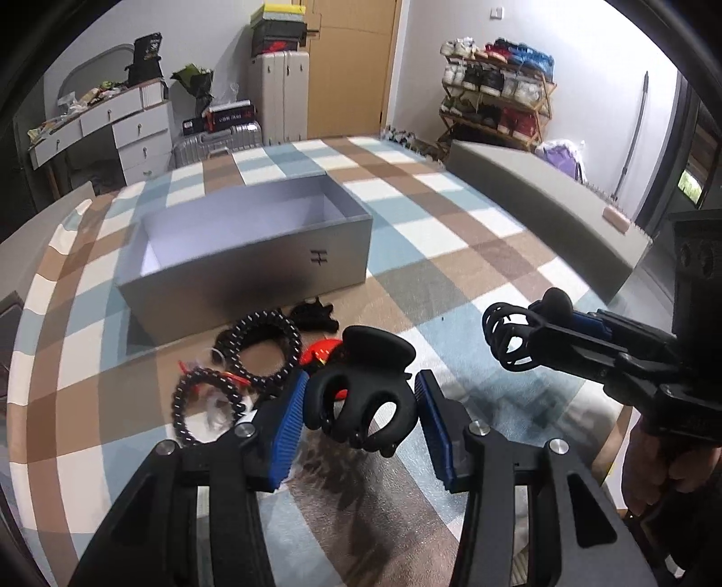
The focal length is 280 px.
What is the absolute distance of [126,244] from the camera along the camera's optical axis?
25.2 cm

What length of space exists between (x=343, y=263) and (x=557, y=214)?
36.7 cm

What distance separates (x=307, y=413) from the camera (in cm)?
10.1

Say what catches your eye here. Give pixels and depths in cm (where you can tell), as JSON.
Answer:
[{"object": "checked tablecloth", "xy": [451, 270], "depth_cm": 25.9}, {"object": "small black hair tie", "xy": [292, 339]}, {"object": "open grey box", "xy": [253, 252], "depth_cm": 16.2}]

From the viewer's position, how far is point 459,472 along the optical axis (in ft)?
0.208

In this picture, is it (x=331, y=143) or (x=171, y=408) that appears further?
(x=331, y=143)

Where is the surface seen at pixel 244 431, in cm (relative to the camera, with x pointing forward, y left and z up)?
(7.4, 3.6, -3.8)

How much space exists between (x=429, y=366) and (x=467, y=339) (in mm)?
43

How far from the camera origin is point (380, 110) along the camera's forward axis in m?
2.036

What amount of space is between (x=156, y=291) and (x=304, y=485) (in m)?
0.147

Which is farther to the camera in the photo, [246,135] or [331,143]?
[246,135]

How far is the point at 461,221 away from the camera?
32.9cm

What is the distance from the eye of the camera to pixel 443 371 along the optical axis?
18.4 cm

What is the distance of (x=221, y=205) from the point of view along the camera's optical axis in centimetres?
21.4

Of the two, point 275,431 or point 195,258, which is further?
point 195,258

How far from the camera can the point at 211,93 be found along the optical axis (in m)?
1.222

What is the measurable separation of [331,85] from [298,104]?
694mm

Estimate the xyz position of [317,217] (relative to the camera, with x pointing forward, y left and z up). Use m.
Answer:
(0.269, 0.045, 0.092)
